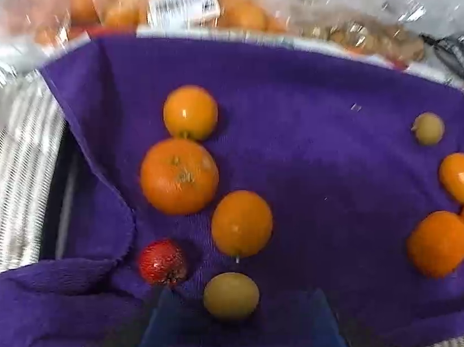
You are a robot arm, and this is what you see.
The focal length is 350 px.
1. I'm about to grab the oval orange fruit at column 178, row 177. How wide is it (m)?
I'd say 0.039 m.
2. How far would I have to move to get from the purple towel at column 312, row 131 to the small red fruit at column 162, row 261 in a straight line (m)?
Estimated: 0.144 m.
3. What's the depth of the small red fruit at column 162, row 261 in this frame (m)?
It's 0.152 m away.
